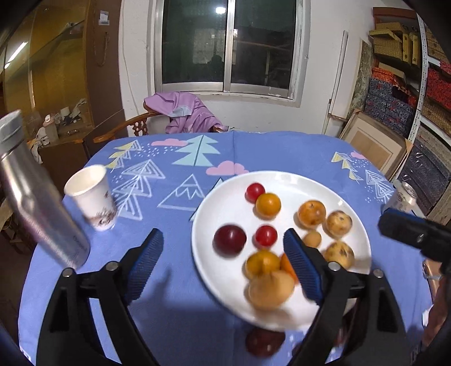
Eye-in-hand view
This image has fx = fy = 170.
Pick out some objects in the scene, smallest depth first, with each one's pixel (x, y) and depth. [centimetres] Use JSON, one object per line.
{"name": "small orange fruit", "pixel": [261, 262], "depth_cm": 16.1}
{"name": "small orange fruit", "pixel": [286, 266], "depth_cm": 16.1}
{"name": "white plate", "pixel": [225, 278], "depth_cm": 17.3}
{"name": "red cherry tomato", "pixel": [265, 236], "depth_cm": 19.9}
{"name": "white paper cup", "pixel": [88, 187], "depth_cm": 21.3}
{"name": "small orange fruit", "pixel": [268, 205], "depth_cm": 23.6}
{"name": "red cherry tomato", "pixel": [254, 190], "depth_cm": 26.6}
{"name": "purple jacket", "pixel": [187, 113], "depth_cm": 88.9}
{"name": "wooden chair", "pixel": [138, 123], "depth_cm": 90.6}

